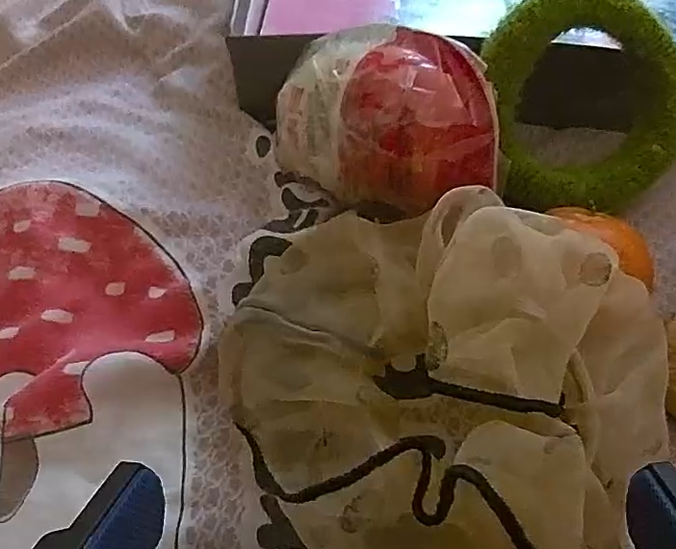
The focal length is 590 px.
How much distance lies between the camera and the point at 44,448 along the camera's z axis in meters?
0.132

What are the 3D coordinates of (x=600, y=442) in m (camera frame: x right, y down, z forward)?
(0.052, 0.034, 0.108)

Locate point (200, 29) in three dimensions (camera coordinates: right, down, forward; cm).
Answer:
(-6.2, -10.8, 24.2)

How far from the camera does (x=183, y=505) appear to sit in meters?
0.127

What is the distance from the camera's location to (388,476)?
0.336ft

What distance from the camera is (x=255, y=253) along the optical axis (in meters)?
0.150

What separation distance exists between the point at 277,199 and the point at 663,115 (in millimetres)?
123

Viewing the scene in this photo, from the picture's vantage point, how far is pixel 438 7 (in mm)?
247

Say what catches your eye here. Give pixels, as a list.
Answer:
- beige dotted mesh scrunchie [443, 402]

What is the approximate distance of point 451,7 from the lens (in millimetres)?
247

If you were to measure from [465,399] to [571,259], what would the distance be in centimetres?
3.3

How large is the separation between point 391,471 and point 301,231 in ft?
0.231

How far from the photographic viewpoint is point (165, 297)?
0.506ft

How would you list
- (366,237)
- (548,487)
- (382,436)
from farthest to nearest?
(366,237) > (382,436) > (548,487)

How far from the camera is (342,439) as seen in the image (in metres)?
0.121

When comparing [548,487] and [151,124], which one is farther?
[151,124]

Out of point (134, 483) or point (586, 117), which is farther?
point (586, 117)

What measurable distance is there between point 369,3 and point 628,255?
0.173m
